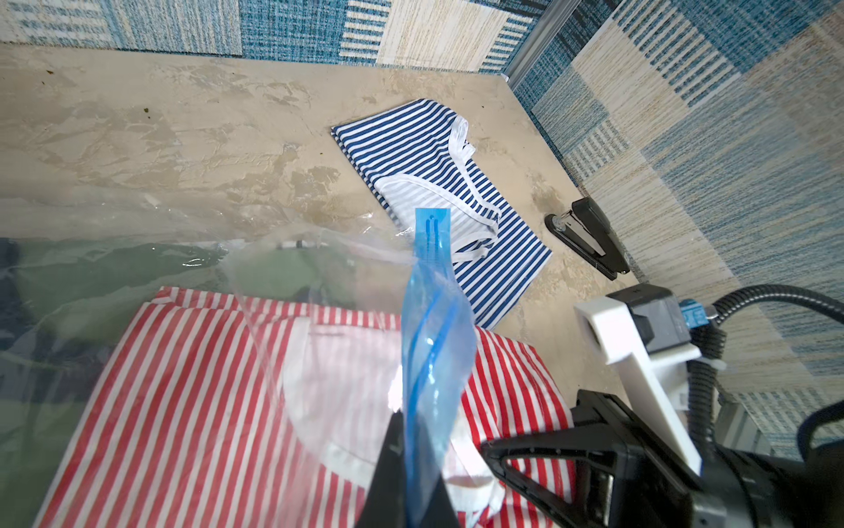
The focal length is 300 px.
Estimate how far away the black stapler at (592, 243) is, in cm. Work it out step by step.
True size: about 13.0 cm
Edges: (568, 211), (616, 275)
Apparent size = sqrt((616 - 568)^2 + (275 - 211)^2) = 80 px
Depth = focal length * true size / apparent size = 300 * 13.0 / 80 = 48.8 cm
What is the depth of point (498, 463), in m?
0.20
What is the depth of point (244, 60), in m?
0.38
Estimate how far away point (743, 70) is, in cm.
40.5
